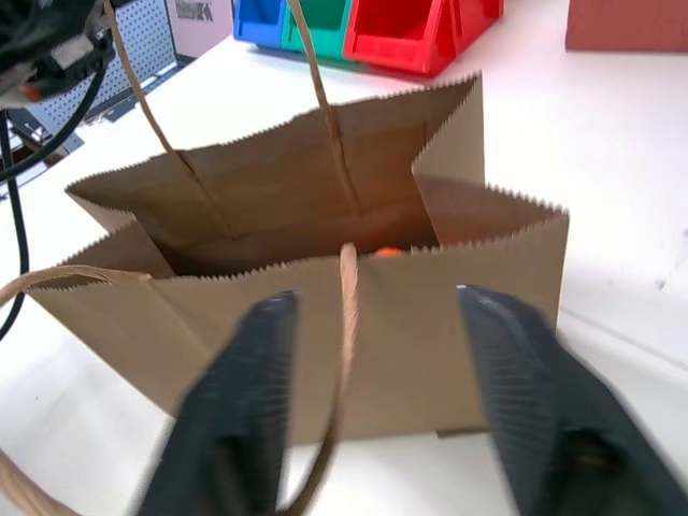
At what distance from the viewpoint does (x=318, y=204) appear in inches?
10.88

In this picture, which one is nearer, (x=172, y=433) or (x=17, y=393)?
(x=172, y=433)

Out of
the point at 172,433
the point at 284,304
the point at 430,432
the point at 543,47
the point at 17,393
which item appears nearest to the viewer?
the point at 172,433

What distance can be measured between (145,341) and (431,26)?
42.0 cm

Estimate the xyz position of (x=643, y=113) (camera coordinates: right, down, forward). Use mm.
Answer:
(273, -130, 374)

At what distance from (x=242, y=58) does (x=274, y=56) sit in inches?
2.48

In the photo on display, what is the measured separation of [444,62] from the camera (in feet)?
1.628

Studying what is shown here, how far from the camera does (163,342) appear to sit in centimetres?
19.2

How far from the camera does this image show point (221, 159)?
0.255 m

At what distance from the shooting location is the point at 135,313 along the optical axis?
0.589ft

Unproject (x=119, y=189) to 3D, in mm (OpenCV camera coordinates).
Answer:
(-140, -44, 270)

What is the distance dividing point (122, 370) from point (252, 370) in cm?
17.7

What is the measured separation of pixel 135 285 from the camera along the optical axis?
167 mm

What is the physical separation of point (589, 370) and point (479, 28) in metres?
0.561

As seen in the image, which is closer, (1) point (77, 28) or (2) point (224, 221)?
(1) point (77, 28)

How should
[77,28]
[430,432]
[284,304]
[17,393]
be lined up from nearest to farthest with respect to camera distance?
[284,304], [77,28], [430,432], [17,393]

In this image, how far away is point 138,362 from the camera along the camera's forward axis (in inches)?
8.12

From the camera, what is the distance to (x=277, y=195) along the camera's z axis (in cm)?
27.2

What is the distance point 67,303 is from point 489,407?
6.89 inches

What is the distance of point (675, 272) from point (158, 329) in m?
0.306

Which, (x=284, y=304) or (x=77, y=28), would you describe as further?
(x=77, y=28)

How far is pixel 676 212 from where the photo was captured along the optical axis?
0.296 meters

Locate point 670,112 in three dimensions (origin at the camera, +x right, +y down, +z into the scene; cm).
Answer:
(29.1, -12.8, 36.6)
